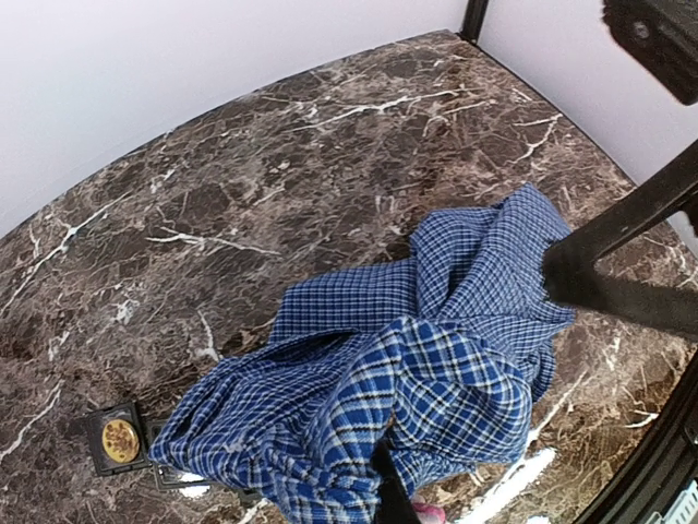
From this vantage point, how far off is the spot at pixel (x=574, y=61)? In centimeters, please. Use a full sentence. -> From where the picture was taken, the spot at pixel (x=574, y=61) is about 49.6 cm away.
Depth reading at the spot at pixel (x=111, y=468)? In centimeters, please. Use a full sentence. -> The spot at pixel (x=111, y=468) is at a depth of 28.5 cm.
Please tell me the depth of the spot at pixel (x=254, y=204) as seen from the camera. In centimeters, please. Use a full sentence. -> The depth of the spot at pixel (x=254, y=204) is 43.3 cm.
Tell me which of the spot at pixel (x=117, y=503) and the spot at pixel (x=50, y=329) is more distant from the lens. Use a full sentence. -> Depth comparison of the spot at pixel (x=117, y=503) and the spot at pixel (x=50, y=329): the farther is the spot at pixel (x=50, y=329).
When you look at this picture and think about how far things are from the camera, which would you say is nearer, the spot at pixel (x=368, y=37) or the spot at pixel (x=229, y=19)? Use a full sentence. -> Comparing how far the spot at pixel (x=368, y=37) and the spot at pixel (x=229, y=19) are from the camera, the nearer is the spot at pixel (x=229, y=19).
